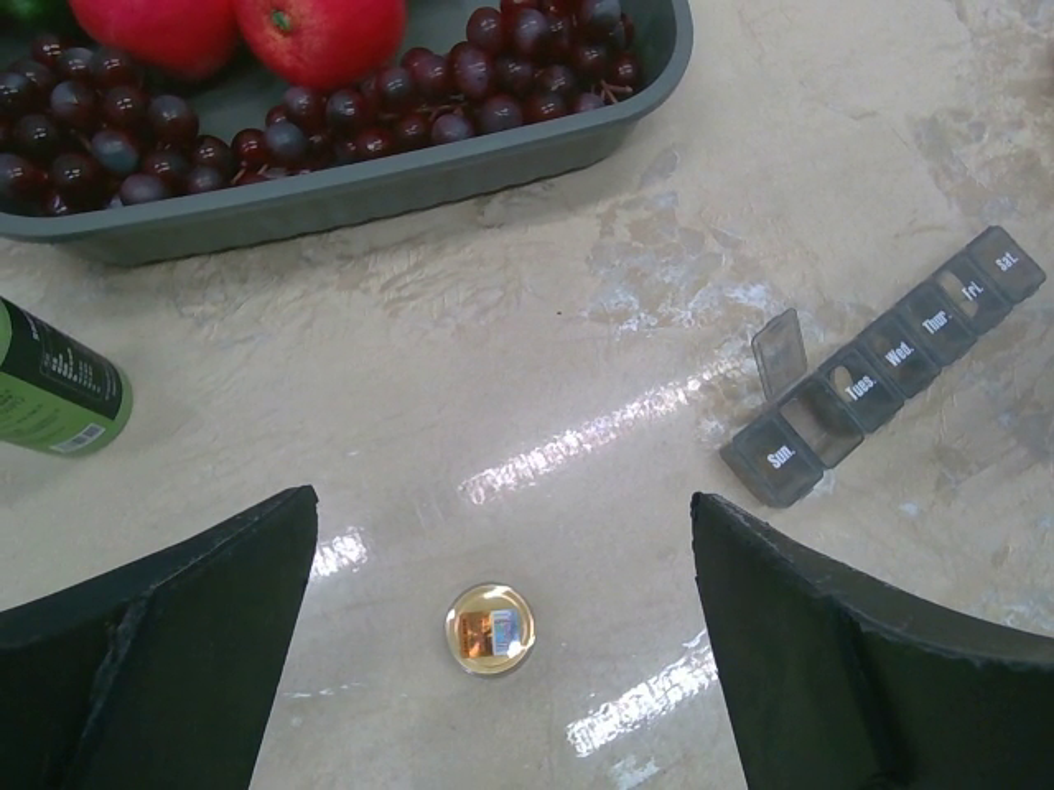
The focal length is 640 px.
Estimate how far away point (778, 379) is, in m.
0.295
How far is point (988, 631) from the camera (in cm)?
7.4
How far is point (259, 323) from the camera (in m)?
0.314
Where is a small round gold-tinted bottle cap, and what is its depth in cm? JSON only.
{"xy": [488, 618], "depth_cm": 27.1}
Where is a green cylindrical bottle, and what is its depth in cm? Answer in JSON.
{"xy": [63, 394], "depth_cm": 25.0}
